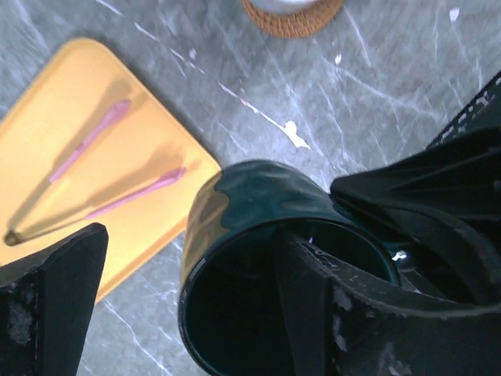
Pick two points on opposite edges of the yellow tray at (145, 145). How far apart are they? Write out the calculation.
Real size ≈ 22.7 cm
Edge pixels: (2, 121), (160, 249)
Apparent size = sqrt((160 - 2)^2 + (249 - 121)^2) = 203 px
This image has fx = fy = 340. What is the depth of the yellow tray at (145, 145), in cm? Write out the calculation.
Distance from the camera = focal length * real size / apparent size = 340 * 22.7 / 203 = 38.0 cm
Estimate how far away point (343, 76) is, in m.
0.333
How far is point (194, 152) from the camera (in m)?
0.368
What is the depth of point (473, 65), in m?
0.322
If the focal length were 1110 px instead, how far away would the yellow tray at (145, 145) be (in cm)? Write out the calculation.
Distance from the camera = focal length * real size / apparent size = 1110 * 22.7 / 203 = 124.1 cm
